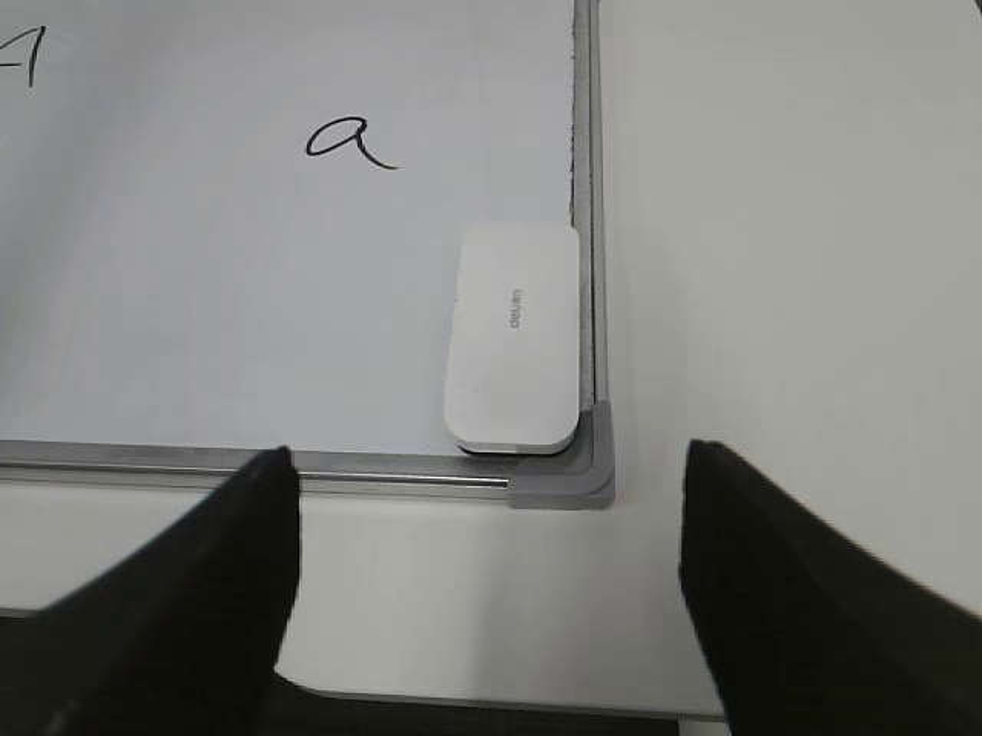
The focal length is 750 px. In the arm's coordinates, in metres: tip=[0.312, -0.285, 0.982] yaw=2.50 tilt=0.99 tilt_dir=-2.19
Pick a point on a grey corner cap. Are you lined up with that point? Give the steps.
Grey corner cap: pixel (574, 460)
Spot straight below the gripper: (502, 687)
Gap right in the picture ≈ 0.034 m
Gap up in the picture ≈ 0.088 m
Picture right, in the arm's axes = (cos(yaw), sin(yaw)) = (cos(2.50), sin(2.50)) = (-0.801, 0.598)
Picture up, in the arm's axes = (-sin(yaw), cos(yaw)) = (-0.598, -0.801)
Move = gap right * picture right + gap up * picture up = 0.034 * (-0.801, 0.598) + 0.088 * (-0.598, -0.801) = (-0.080, -0.050) m
Goal = tip + move = (0.312, -0.285) + (-0.080, -0.050) = (0.232, -0.335) m
Length of the move = sqrt((-0.080)^2 + (-0.050)^2) = 0.094 m
Lined up (within 0.02 m)? 0.094 >= 0.02, so no
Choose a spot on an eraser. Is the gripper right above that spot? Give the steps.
Eraser: pixel (513, 342)
Spot straight below the gripper: (502, 687)
Gap right in the picture ≈ 0.008 m
Gap up in the picture ≈ 0.146 m
Picture right, in the arm's axes = (cos(yaw), sin(yaw)) = (cos(2.50), sin(2.50)) = (-0.801, 0.598)
Picture up, in the arm's axes = (-sin(yaw), cos(yaw)) = (-0.598, -0.801)
Move = gap right * picture right + gap up * picture up = 0.008 * (-0.801, 0.598) + 0.146 * (-0.598, -0.801) = (-0.094, -0.112) m
Goal = tip + move = (0.312, -0.285) + (-0.094, -0.112) = (0.218, -0.397) m
Length of the move = sqrt((-0.094)^2 + (-0.112)^2) = 0.146 m
Lined up (within 0.02 m)? 0.146 >= 0.02, so no
